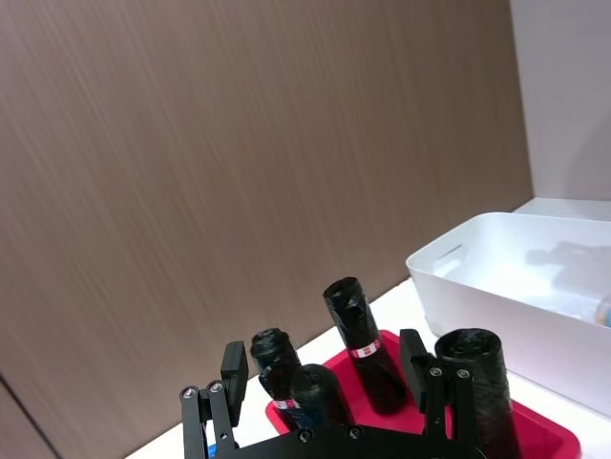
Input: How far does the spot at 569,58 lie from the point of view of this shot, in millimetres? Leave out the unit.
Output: 699
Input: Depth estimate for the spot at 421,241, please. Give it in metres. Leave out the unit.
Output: 0.721
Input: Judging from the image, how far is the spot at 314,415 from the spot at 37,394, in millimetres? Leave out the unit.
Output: 374
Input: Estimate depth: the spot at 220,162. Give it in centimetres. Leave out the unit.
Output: 51.8
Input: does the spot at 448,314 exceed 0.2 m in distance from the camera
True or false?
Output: true
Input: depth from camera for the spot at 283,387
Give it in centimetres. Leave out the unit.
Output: 36.2
